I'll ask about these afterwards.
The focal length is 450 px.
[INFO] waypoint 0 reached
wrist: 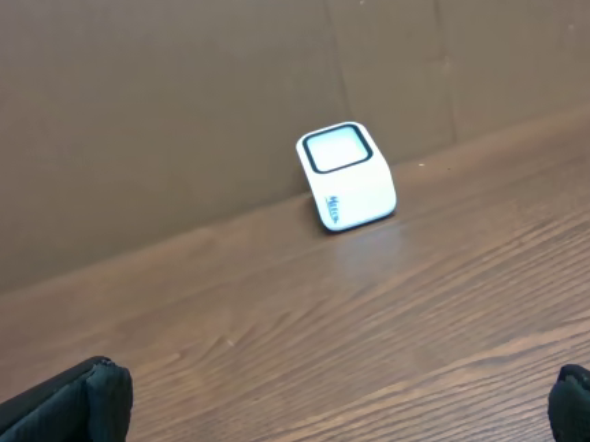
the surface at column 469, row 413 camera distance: 265 millimetres
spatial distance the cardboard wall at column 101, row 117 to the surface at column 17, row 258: 235 millimetres
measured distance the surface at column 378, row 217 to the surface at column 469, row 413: 271 millimetres
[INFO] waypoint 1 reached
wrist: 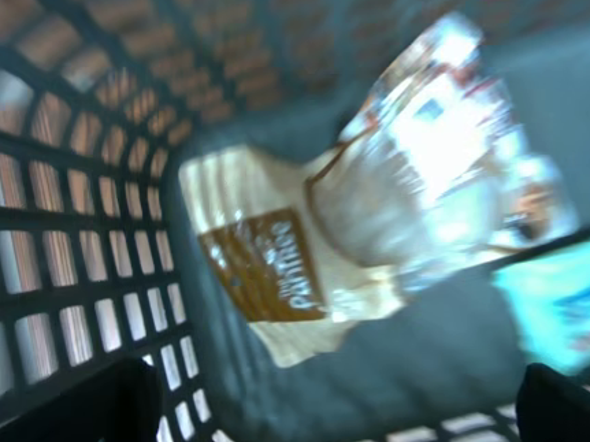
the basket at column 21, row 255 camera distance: 189 millimetres
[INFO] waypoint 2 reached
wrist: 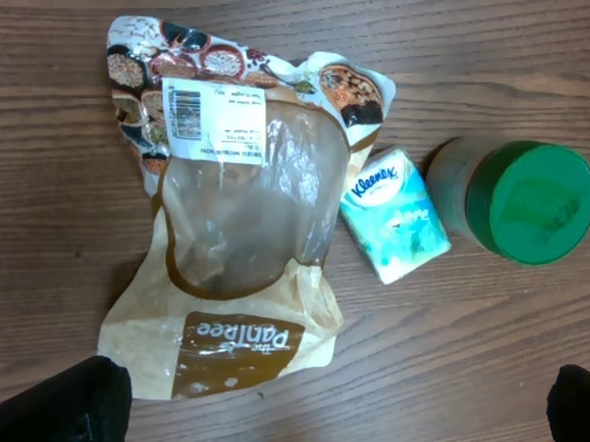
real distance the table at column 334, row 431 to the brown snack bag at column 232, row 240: 181 millimetres
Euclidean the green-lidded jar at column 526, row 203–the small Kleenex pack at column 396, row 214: 77 millimetres
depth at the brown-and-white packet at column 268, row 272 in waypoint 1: 308 millimetres
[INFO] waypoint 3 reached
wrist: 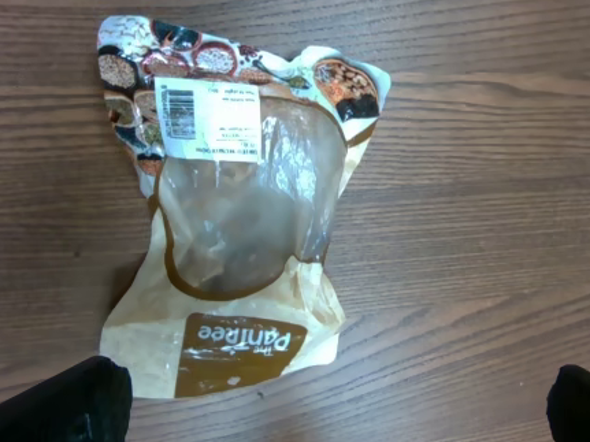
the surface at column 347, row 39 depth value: 271 millimetres
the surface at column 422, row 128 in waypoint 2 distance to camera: 290 millimetres
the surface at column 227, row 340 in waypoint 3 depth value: 262 millimetres
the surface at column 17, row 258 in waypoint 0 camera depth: 637 millimetres
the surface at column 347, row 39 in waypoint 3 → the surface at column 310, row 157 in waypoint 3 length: 86 millimetres
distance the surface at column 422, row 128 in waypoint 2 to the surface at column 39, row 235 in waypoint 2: 245 millimetres
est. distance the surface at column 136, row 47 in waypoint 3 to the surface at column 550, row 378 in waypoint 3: 390 millimetres
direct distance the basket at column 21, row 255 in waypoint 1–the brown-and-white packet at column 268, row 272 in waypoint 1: 152 millimetres
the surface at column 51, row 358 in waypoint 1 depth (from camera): 189 millimetres
